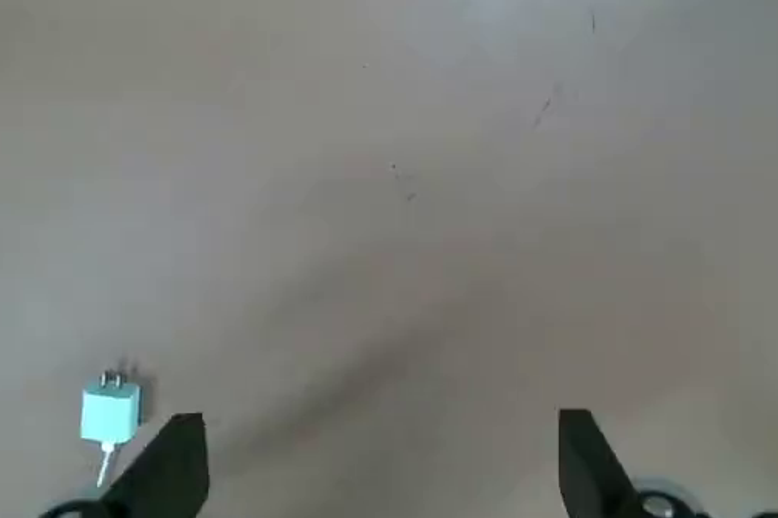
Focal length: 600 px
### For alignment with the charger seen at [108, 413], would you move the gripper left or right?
Left

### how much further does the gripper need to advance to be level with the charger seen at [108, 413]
328mm

